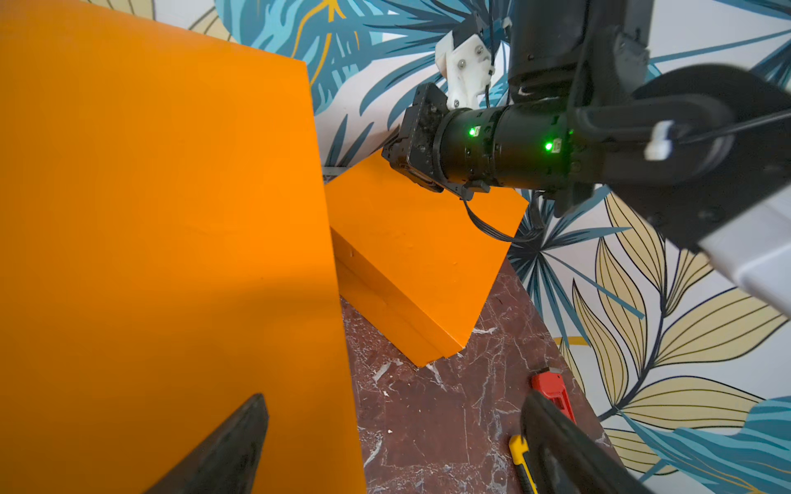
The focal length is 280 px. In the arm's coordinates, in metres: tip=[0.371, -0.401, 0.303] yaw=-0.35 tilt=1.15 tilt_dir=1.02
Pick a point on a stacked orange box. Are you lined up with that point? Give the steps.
Stacked orange box: pixel (150, 214)
Where the gripper would land if it went straight down: (351, 419)
Gap right in the picture ≈ -0.115 m
Gap up in the picture ≈ 0.081 m
Picture right, in the arm's axes = (cos(yaw), sin(yaw)) = (cos(-0.35), sin(-0.35)) = (0.939, -0.343)
Picture up, in the arm's axes = (-sin(yaw), cos(yaw)) = (0.343, 0.939)
Move = gap right * picture right + gap up * picture up = -0.115 * (0.939, -0.343) + 0.081 * (0.343, 0.939) = (-0.080, 0.116) m
Goal = tip + move = (0.371, -0.401) + (-0.080, 0.116) = (0.291, -0.285) m
Length of the move = sqrt((-0.080)^2 + 0.116^2) = 0.141 m
Lined up (within 0.02 m)? 0.141 >= 0.02, so no
